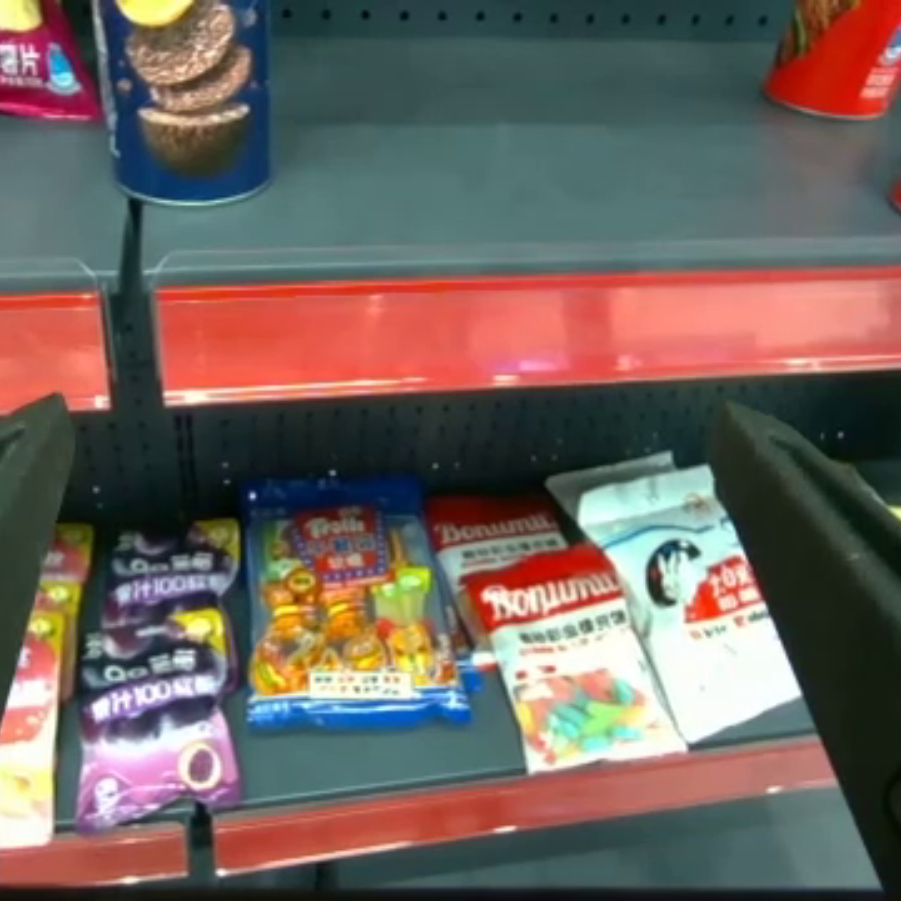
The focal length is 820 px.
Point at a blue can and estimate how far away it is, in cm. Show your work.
Pixel: (191, 91)
Opposite edges: (106, 102), (271, 102)
Span in pixels = 271 - 106 = 165 px
Real span ~ 6.2 cm
Distance from the camera = focal length * real span / span in pixels = 820 * 6.2 / 165 = 30.8 cm
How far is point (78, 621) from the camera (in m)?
0.655
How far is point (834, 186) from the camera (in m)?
0.362
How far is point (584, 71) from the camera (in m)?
0.485
